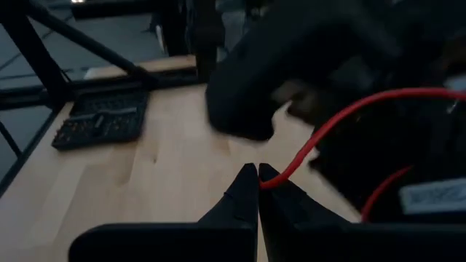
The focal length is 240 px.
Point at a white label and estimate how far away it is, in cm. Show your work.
Pixel: (435, 196)
Edge pixels: (432, 182), (434, 212)
Size in the image = √((434 − 432)² + (212 − 182)²) = 30 px
Physical size ≈ 1.1 cm
Distance from the camera = focal length × physical size / size in the image = 240 × 1.1 / 30 = 8.8 cm
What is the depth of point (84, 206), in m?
0.355
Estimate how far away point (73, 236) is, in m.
0.321
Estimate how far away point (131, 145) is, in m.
0.448
